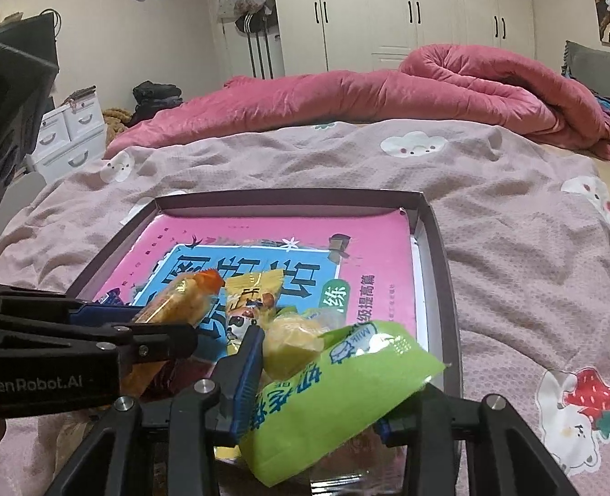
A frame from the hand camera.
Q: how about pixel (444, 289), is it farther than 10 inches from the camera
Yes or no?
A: no
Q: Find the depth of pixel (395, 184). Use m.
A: 0.274
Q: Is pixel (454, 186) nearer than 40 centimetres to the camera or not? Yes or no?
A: yes
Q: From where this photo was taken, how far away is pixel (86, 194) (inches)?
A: 16.5
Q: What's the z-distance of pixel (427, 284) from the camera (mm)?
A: 179
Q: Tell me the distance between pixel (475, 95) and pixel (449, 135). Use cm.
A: 32.3
